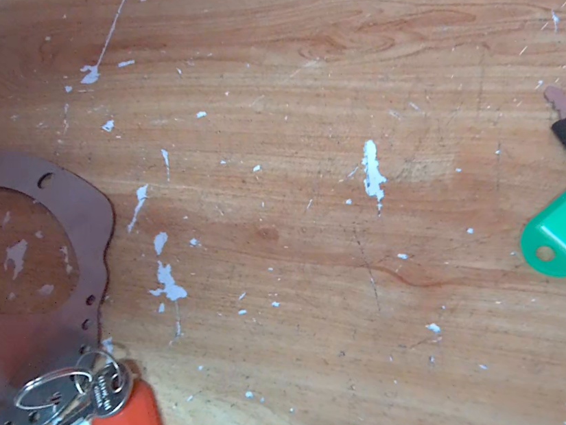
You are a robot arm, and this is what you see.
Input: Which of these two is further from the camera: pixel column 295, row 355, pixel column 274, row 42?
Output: Pixel column 274, row 42
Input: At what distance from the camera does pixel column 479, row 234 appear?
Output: 6.2 in
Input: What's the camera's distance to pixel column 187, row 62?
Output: 10.2 in
